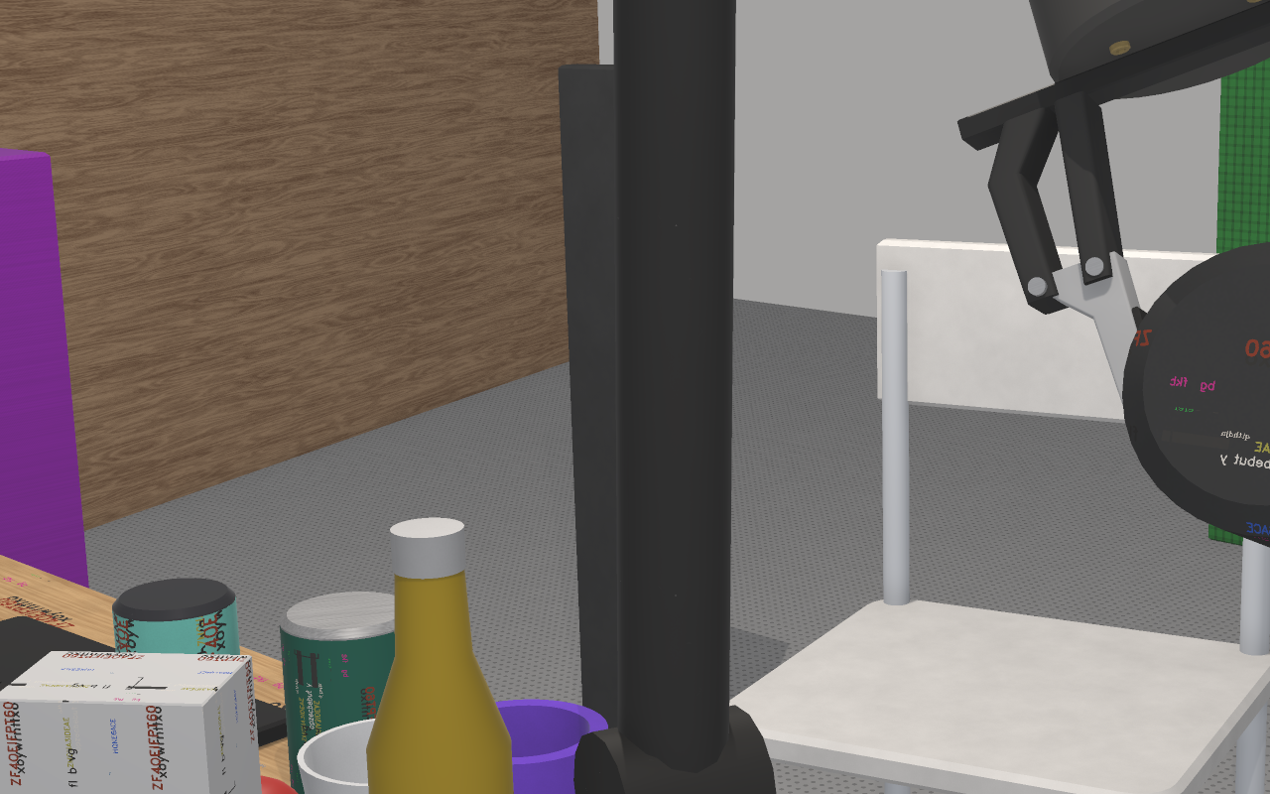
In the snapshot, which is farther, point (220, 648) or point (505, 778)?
point (220, 648)

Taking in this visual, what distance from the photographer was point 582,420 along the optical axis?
2761mm

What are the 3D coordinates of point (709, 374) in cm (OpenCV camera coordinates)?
(2.9, -0.9, 81.0)

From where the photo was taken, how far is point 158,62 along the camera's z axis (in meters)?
4.440

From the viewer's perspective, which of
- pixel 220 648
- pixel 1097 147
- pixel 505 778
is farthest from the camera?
pixel 220 648

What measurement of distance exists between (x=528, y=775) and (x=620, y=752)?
0.243 meters

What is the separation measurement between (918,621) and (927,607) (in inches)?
1.88

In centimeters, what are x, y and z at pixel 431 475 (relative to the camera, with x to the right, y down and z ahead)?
(-46.0, 17.8, 472.7)

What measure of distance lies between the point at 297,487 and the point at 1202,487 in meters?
4.313

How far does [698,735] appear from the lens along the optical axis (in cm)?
84.8

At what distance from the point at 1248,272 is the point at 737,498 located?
4.018 m

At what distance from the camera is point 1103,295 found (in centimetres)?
51.3

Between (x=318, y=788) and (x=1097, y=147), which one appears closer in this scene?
(x=1097, y=147)

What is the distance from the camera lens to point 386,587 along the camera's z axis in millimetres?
3912

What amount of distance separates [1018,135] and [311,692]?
2.248 ft

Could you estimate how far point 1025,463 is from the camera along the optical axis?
4.673 m

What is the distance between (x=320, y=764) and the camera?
1.007 metres

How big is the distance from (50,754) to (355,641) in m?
0.257

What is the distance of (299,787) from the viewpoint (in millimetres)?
1138

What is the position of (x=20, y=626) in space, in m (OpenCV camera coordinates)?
(-0.424, 0.159, 1.447)

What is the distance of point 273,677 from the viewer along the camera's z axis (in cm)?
136.5

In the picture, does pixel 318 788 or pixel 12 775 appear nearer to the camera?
pixel 12 775

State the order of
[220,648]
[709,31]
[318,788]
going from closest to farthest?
[709,31] < [318,788] < [220,648]
